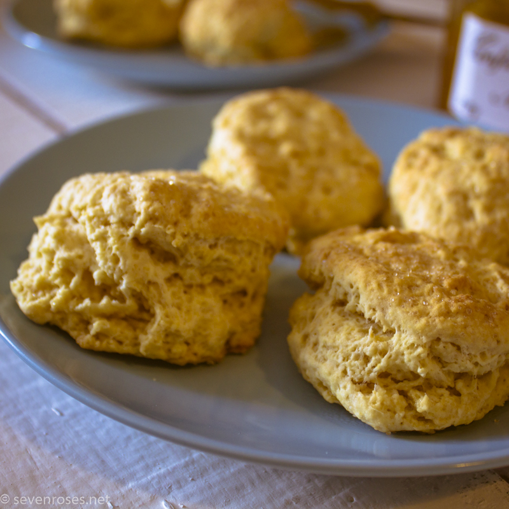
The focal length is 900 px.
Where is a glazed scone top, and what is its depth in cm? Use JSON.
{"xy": [174, 206], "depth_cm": 22.3}
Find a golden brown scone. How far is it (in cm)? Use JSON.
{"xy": [152, 266], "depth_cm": 22.4}
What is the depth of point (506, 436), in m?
0.213
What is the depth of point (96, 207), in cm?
22.6
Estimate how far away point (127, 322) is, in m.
0.230
